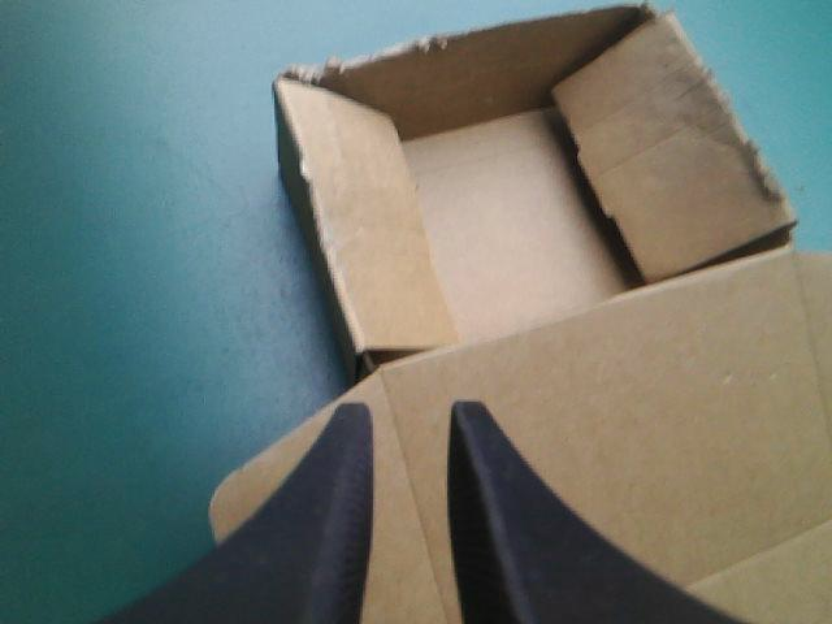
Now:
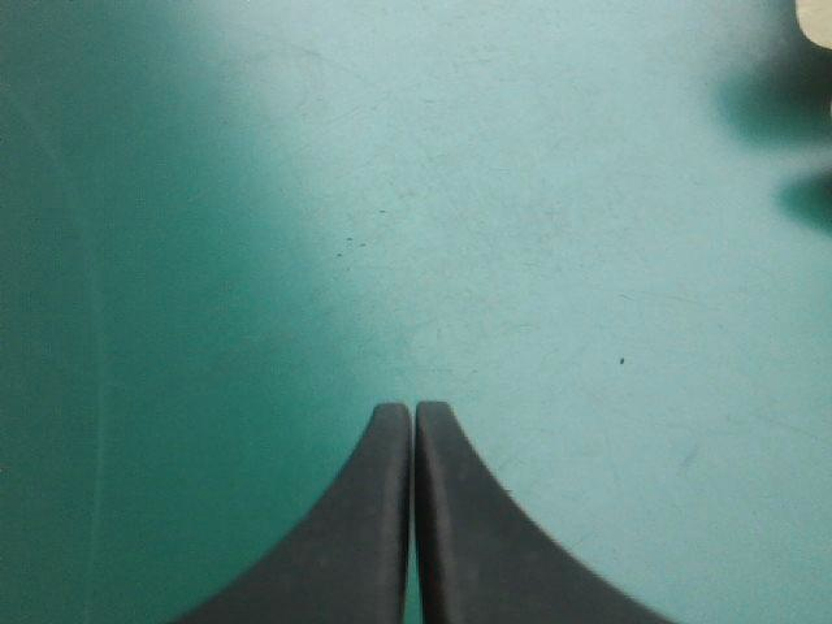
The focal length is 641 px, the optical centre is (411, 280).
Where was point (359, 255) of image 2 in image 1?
[194, 402]
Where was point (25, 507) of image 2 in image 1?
out of view
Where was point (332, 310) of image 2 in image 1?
[158, 465]
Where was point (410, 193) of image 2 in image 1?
[256, 333]
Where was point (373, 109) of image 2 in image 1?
[227, 227]
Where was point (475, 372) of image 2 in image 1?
hidden
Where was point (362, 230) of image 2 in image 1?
[200, 373]
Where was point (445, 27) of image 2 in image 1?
hidden
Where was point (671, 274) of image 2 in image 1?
hidden
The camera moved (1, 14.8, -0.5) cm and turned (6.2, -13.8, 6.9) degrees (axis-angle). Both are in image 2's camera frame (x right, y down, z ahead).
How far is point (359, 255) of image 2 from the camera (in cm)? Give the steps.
Match in image 1: (194, 402)
Lens distortion: small
With the camera's turn undone = (194, 402) rotated by (-6.2, 13.8, -6.9) degrees = (372, 484)
Shift in y = 484 − 255 = 229 px
Pixels from centre = 484 − 280 = 204 px
Depth = (focal length × move down − pixels from centre × move ahead) ÷ shift = (641 × 14.8 − 204 × (-0.5)) ÷ 229 = (9486.8 − (-102)) ÷ 229 = 9588.8 ÷ 229 = 41.9 cm
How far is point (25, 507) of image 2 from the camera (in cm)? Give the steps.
Match in image 1: out of view, so can't triangulate
Estimated depth ≈ 37.0 cm
